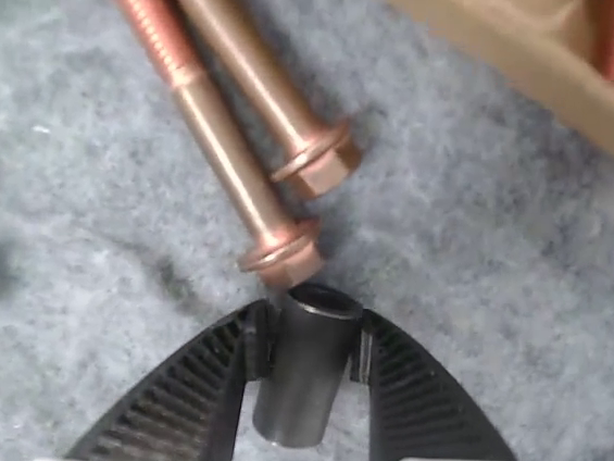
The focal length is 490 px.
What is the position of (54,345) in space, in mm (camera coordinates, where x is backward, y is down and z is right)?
(-137, 32, -71)

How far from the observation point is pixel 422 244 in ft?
0.406

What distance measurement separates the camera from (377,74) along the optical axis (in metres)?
0.117

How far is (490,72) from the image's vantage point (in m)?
0.116

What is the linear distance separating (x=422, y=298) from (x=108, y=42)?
100 millimetres

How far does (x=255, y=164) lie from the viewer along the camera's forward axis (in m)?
0.118

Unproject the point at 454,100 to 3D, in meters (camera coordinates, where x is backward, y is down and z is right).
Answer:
(-0.117, -0.031, 0.035)

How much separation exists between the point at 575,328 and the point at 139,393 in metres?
0.107

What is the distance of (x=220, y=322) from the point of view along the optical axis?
119mm

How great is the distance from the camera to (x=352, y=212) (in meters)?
0.125

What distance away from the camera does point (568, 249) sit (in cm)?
12.1

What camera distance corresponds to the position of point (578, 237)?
12.0 centimetres

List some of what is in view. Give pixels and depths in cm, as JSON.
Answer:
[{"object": "dark sleeve", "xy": [302, 383], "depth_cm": 11.6}]

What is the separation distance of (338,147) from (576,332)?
0.258ft

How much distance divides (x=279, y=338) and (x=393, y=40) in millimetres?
75
